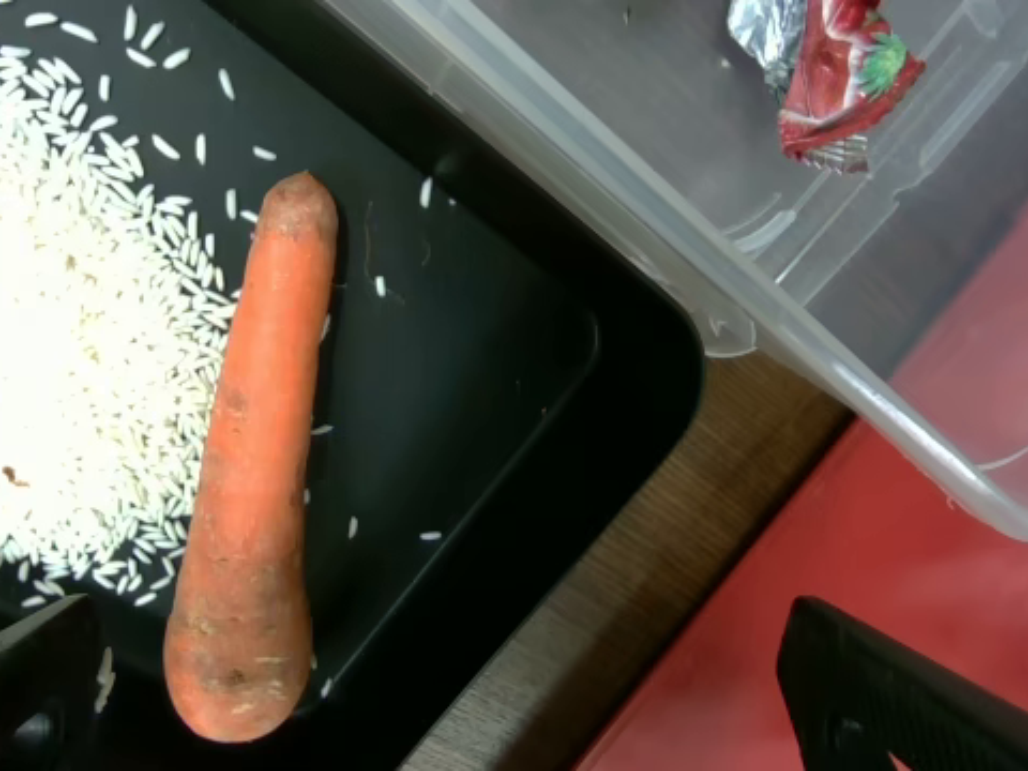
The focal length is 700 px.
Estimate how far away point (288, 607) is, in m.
0.176
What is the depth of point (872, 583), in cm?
25.0
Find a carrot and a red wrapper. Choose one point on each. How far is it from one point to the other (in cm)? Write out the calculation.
Carrot: at (236, 654), depth ≈ 17.0 cm
Red wrapper: at (859, 71), depth ≈ 15.7 cm
Gap across the image ≈ 20.0 cm
Depth gap = 17.0 - 15.7 = 1.3 cm
Straight-line distance = sqrt(gap across the image^2 + depth gap^2) = sqrt(20.0^2 + 1.3^2) = 20.0 cm
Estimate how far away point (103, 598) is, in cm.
19.8
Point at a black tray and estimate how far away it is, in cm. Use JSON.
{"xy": [512, 378], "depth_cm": 19.7}
